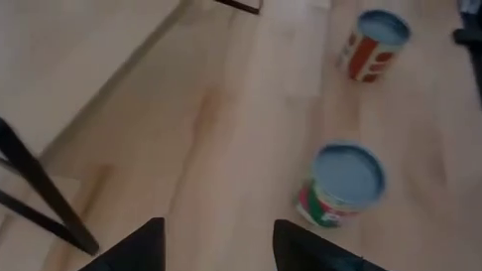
Guess the length of the low can located at x=345, y=185.
Roughly 7.9 cm at its longest.

Tell me the distance between the camera and the low can located at x=345, y=185.
Looks like 27.6 cm.

I'm about to grab the low can located at x=345, y=185. How wide is it?
That'd be about 5.5 cm.

